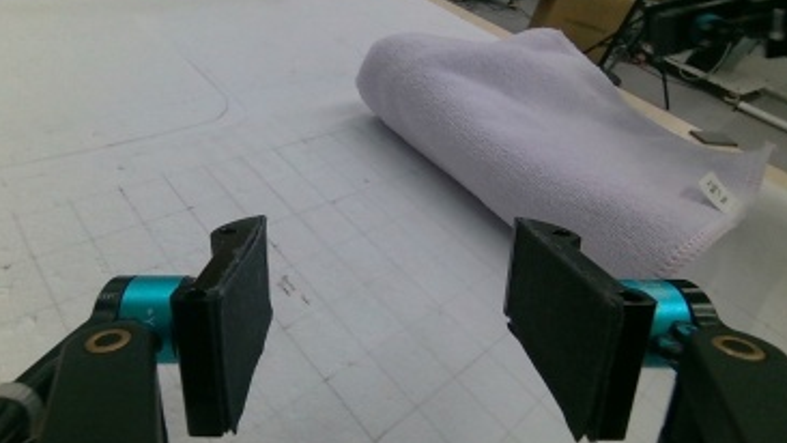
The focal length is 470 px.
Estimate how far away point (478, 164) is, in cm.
22.1
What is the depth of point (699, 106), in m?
2.481
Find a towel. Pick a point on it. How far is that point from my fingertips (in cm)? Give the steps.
Where the fingertips would meet: at (384, 260), depth ~ 11.4 cm
Towel: at (510, 110), depth ~ 24.7 cm
Forward = object depth - fingertip depth = 24.7 - 11.4 = 13.3 cm
Right of the fingertips ~ 7.8 cm
Down from the fingertips ~ -7.1 cm
Distance = sqrt(forward**2 + right**2 + down**2) = sqrt(13.3**2 + 7.8**2 + (-7.1)**2) = 17.0 cm
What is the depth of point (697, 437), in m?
0.064
